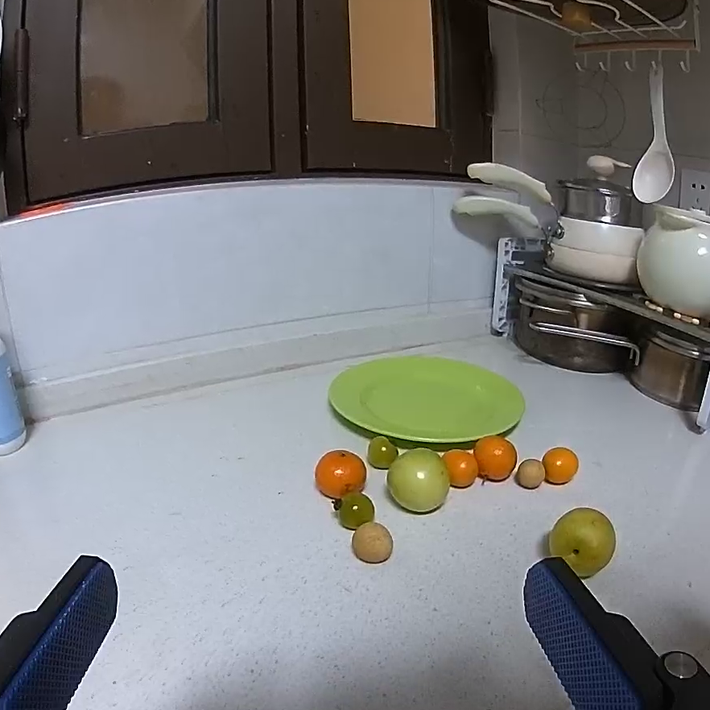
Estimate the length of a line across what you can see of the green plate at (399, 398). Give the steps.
Physical size ≈ 22.0 cm
Opposite edges: (328, 394), (524, 405)
Size in the image = √((524 - 328)² + (405 - 394)²) = 196 px
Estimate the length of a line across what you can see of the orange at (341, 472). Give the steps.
Physical size ≈ 4.1 cm
Opposite edges: (316, 481), (364, 464)
Size in the image = √((364 - 316)² + (481 - 464)²) = 51 px
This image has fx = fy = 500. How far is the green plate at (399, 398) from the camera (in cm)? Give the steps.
Depth = focal length × physical size / size in the image = 500 × 22.0 / 196 = 56.1 cm
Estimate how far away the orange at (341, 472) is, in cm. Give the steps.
Depth = focal length × physical size / size in the image = 500 × 4.1 / 51 = 40.2 cm
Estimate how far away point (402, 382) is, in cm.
60.4
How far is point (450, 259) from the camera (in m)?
0.72
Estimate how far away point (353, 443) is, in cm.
48.8
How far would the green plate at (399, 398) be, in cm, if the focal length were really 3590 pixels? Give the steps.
Depth = focal length × physical size / size in the image = 3590 × 22.0 / 196 = 403.0 cm
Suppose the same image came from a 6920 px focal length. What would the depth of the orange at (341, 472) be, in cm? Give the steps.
Depth = focal length × physical size / size in the image = 6920 × 4.1 / 51 = 556.3 cm
